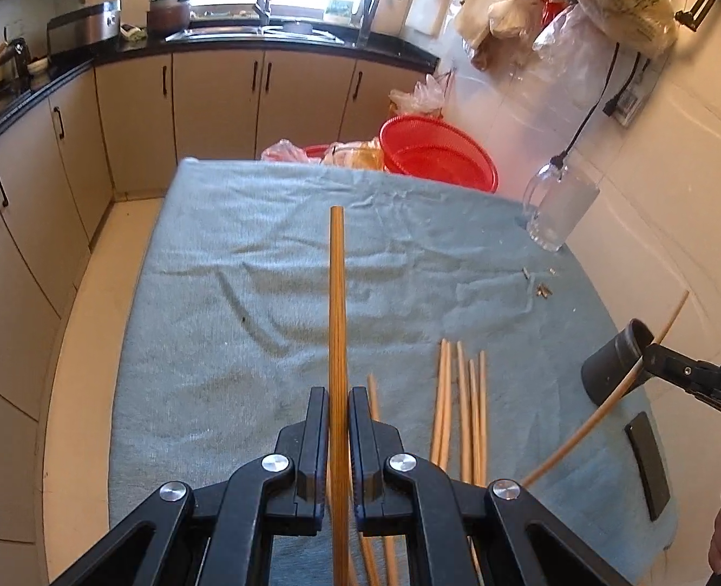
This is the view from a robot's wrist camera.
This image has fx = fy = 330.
the blue-grey tablecloth at (243, 297) distance from lens ... 30.6 cm
point (78, 181) distance from lens ... 88.9 cm
point (230, 131) distance from lens ... 123.7 cm
point (143, 368) distance from lens ... 23.1 cm
point (479, 342) distance from lens ... 35.2 cm
point (129, 450) distance from lens ... 18.5 cm
point (102, 77) camera distance ... 81.3 cm
depth at point (528, 161) ... 79.4 cm
